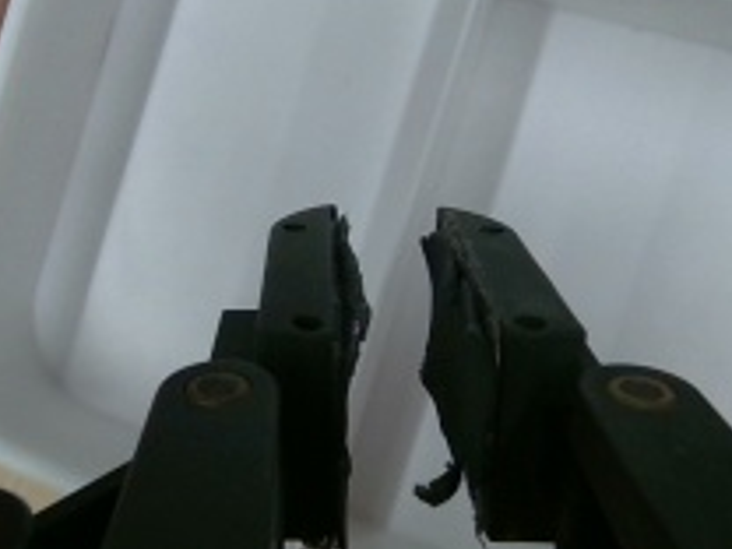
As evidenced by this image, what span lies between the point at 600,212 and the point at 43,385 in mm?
116

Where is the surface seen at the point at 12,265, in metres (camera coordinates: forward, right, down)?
(0.152, -0.072, -0.002)

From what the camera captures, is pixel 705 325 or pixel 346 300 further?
pixel 705 325

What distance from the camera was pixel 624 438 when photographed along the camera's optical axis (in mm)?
66

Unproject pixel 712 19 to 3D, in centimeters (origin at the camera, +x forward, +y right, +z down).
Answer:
(12.5, 5.6, -4.2)

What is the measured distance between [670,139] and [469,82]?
0.121 feet

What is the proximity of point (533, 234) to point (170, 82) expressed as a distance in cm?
7.9

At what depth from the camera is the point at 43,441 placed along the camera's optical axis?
143 millimetres

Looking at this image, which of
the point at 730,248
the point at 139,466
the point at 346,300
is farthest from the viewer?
the point at 730,248

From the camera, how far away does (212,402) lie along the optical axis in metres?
0.07

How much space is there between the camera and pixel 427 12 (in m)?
0.14

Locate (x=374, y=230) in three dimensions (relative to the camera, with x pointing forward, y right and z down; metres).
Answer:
(0.148, 0.001, -0.009)

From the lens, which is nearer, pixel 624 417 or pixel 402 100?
pixel 624 417

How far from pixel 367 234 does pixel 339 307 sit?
2.33 inches

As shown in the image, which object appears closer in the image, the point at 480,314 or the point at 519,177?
the point at 480,314

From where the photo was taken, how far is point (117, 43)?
0.16m

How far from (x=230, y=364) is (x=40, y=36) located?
94 millimetres

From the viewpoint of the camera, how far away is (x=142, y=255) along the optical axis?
0.16m

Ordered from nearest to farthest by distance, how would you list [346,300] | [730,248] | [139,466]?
[139,466], [346,300], [730,248]

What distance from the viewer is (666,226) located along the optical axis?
5.42 inches

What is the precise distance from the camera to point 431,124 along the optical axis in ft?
0.47

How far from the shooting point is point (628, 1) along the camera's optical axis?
0.13 m

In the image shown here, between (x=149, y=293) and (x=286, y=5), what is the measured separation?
2.57 inches
